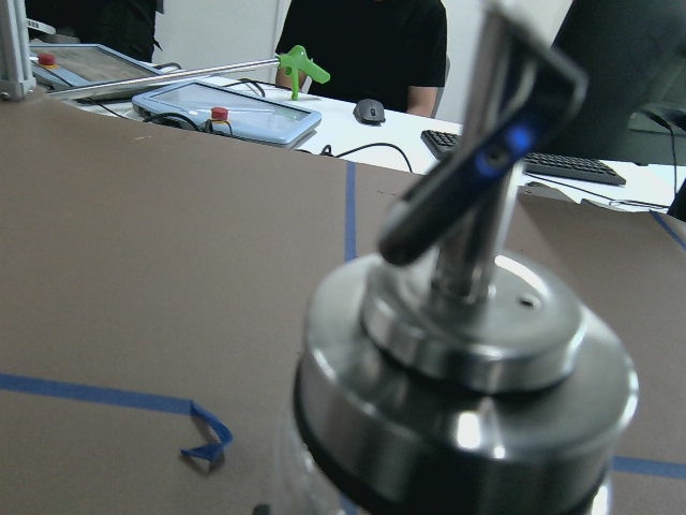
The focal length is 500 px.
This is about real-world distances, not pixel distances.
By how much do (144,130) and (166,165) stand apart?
0.098 metres

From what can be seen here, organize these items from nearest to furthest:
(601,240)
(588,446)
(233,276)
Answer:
(588,446)
(233,276)
(601,240)

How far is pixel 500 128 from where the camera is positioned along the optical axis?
4.03 inches

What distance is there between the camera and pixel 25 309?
296 millimetres

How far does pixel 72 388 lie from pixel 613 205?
971 mm

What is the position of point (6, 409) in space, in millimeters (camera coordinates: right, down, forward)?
(-163, 74, 238)

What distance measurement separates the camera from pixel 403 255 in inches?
4.46

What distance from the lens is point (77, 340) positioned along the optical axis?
284mm

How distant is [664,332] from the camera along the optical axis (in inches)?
16.46

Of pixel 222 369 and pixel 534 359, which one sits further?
pixel 222 369

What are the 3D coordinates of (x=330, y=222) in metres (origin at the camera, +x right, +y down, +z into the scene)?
(-0.013, -0.031, 0.468)

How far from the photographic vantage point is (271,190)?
50.2 centimetres

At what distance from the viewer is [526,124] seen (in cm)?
10.1

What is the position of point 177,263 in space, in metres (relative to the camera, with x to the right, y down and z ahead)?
(-0.123, 0.006, 0.365)

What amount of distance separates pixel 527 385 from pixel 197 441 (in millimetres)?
187

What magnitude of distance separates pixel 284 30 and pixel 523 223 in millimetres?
1138

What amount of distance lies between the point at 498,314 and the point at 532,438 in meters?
0.029

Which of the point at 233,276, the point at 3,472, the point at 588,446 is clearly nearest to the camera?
the point at 588,446

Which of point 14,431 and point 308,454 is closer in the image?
point 308,454

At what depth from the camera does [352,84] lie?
1.438 m

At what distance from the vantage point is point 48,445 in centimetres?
22.7

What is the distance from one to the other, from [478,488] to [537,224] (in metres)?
0.503

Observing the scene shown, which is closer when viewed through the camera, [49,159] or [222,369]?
[222,369]
